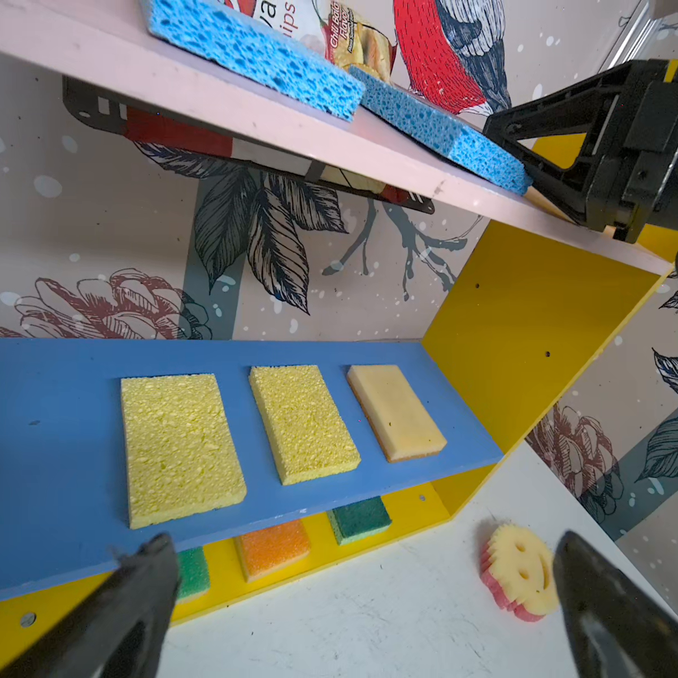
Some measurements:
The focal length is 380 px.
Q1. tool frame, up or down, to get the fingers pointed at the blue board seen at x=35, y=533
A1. In the gripper's frame, pointing straight at the blue board seen at x=35, y=533 requires the gripper to move down.

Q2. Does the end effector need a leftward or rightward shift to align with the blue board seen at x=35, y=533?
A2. I'm going with left.

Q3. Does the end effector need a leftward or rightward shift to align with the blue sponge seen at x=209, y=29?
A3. I'm going with left.

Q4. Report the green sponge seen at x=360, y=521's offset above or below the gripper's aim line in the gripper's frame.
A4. Shift 31cm down.

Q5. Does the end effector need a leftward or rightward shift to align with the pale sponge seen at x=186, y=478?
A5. I'm going with left.

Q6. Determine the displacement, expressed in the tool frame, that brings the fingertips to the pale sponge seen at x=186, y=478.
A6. The gripper should go 13cm left, 13cm down and 14cm forward.

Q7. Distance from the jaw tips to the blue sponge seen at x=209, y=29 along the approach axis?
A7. 9cm.

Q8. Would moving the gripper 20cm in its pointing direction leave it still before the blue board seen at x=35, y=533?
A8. No.

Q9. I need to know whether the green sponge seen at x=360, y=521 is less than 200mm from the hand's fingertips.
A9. No.

